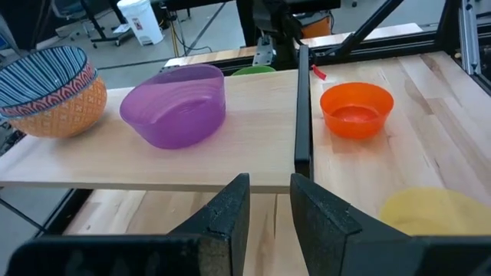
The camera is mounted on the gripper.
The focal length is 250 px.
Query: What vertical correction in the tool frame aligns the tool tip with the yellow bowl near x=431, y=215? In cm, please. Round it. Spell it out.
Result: fourteen centimetres down
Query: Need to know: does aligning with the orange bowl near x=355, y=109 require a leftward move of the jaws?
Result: no
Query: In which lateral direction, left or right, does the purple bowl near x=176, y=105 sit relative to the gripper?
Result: left
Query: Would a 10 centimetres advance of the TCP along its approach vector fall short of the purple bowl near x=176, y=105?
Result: yes
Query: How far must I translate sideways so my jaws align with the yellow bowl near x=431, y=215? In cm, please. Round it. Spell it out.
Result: twenty-two centimetres right
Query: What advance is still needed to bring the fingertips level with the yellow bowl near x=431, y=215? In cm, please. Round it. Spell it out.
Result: sixteen centimetres
